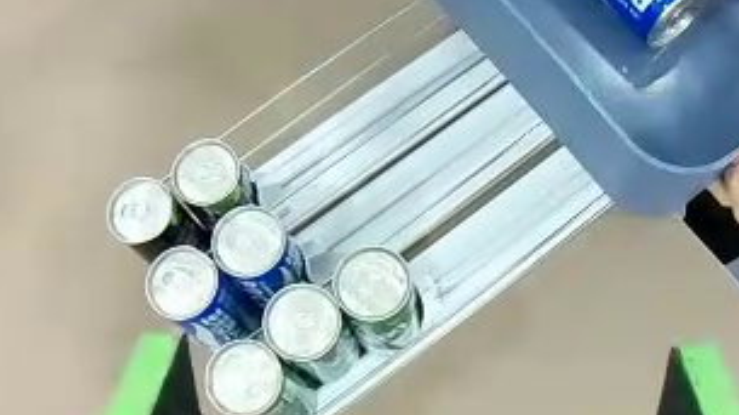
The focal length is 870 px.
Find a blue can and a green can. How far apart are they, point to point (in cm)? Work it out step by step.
Blue can: pixel (255, 251), depth ≈ 57.9 cm
Green can: pixel (374, 282), depth ≈ 56.8 cm
Offset across the image ≈ 8.3 cm
Depth offset = 57.9 - 56.8 = 1.1 cm
Distance = sqrt(offset across the image^2 + depth offset^2) = sqrt(8.3^2 + 1.1^2) = 8.4 cm
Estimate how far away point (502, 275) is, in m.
0.70
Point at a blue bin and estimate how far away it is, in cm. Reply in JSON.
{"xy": [652, 120], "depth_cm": 54.6}
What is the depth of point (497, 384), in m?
0.67
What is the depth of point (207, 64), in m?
0.81
